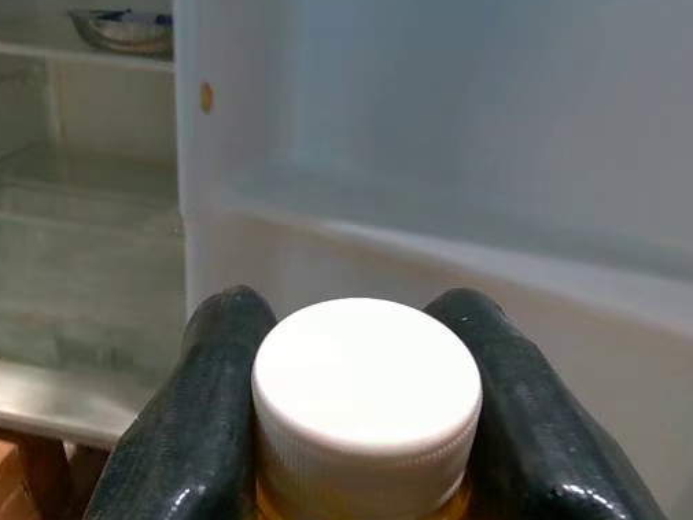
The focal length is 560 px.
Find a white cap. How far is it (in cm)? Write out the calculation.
Location: (368, 393)
Edges: (258, 421), (476, 421)
Size in the image = 476 - 258 = 218 px
Real size ≈ 2.5 cm
Distance = focal length · real size / size in the image = 560 · 2.5 / 218 = 6.4 cm
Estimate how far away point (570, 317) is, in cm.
26.4
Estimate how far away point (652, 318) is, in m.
0.246
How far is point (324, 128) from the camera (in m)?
0.336
